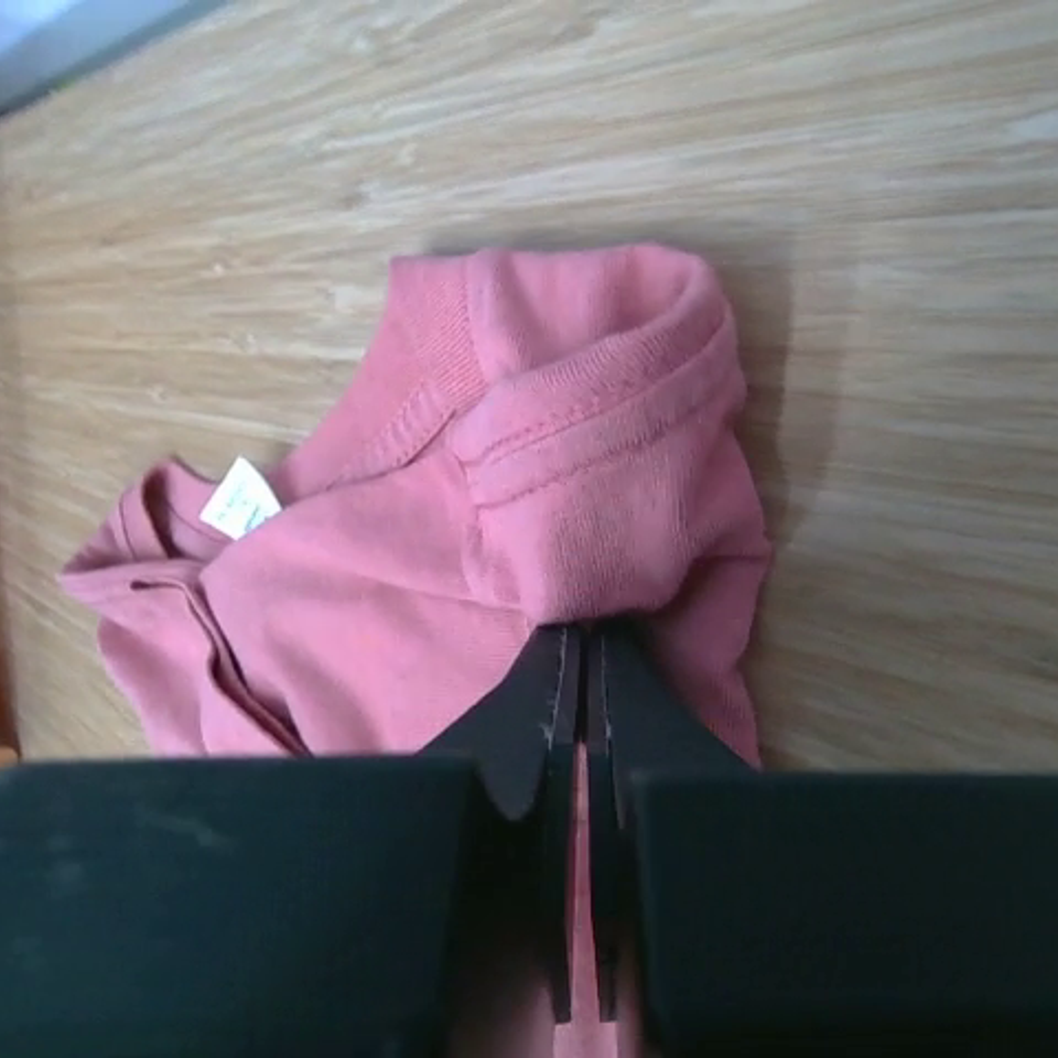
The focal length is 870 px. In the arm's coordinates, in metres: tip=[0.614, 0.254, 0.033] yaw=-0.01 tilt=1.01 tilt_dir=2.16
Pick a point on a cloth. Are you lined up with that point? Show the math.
Cloth: pixel (527, 463)
Going straight down, the gripper lands at: (620, 624)
Offset right in the picture ≈ 0.000 m
Offset up in the picture ≈ 0.029 m
Picture right, in the arm's axes = (cos(yaw), sin(yaw)) = (cos(-0.01), sin(-0.01)) = (1.000, -0.010)
Picture up, in the arm's axes = (-sin(yaw), cos(yaw)) = (0.010, 1.000)
Move = offset right × picture right + offset up × picture up = 0.000 × (1.000, -0.010) + 0.029 × (0.010, 1.000) = (0.000, 0.029) m
Goal = tip + move = (0.614, 0.254) + (0.000, 0.029) = (0.614, 0.283) m
Distance to move = √(0.000² + 0.029²) = 0.029 m
Lined up (within 0.02 m)? 0.029 ≥ 0.02, so no
